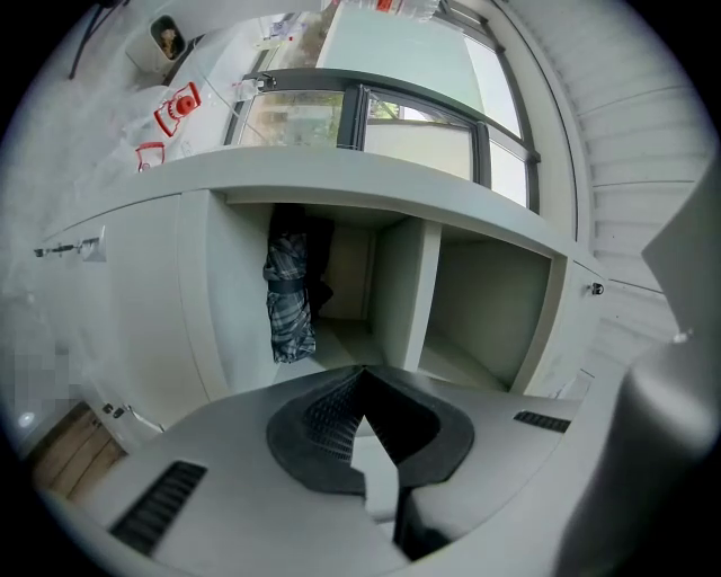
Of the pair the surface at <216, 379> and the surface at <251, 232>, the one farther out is the surface at <251, 232>.
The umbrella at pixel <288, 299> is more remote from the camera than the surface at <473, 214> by 0.119 metres.
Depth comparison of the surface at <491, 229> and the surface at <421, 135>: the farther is the surface at <421, 135>.
